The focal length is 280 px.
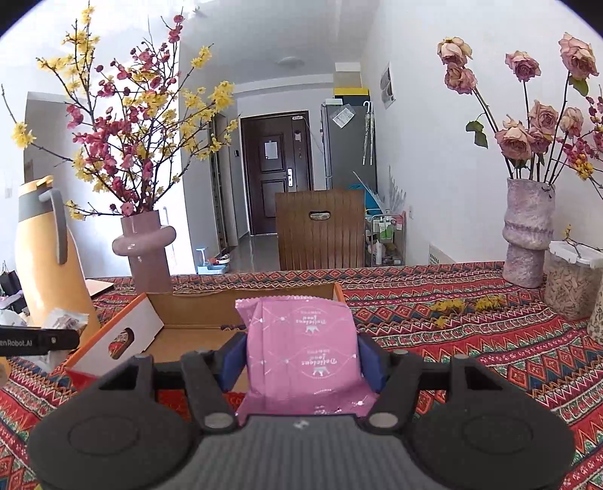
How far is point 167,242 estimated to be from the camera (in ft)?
1.743

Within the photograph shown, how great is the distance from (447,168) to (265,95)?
12.604ft

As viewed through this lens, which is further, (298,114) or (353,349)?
(298,114)

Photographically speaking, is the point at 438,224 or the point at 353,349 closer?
the point at 353,349

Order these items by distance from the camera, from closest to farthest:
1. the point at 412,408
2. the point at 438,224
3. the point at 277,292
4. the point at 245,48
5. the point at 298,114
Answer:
the point at 412,408
the point at 277,292
the point at 438,224
the point at 245,48
the point at 298,114

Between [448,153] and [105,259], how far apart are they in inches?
140.92

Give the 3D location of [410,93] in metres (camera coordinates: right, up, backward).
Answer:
(0.694, 1.142, -1.425)

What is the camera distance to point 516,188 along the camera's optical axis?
0.448 m

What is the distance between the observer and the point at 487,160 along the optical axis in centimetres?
80.4

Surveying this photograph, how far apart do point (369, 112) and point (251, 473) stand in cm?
321.7

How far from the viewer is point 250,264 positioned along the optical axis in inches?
130.93

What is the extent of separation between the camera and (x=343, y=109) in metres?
2.654

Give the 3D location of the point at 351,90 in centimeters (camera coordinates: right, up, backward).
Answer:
(55.9, 207.9, -268.4)

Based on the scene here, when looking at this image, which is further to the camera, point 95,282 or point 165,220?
point 165,220

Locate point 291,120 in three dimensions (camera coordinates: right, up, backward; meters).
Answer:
(-0.179, 2.557, -4.237)

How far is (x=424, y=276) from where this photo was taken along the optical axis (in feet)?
1.966

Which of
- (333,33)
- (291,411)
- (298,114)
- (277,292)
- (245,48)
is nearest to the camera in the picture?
(291,411)

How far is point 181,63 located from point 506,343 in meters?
3.378

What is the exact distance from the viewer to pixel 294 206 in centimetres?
120.8

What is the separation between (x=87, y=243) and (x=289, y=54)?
354.1cm

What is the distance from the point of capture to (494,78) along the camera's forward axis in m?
0.601

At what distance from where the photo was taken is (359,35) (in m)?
2.153

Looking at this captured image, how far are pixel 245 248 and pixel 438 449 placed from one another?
4129 mm
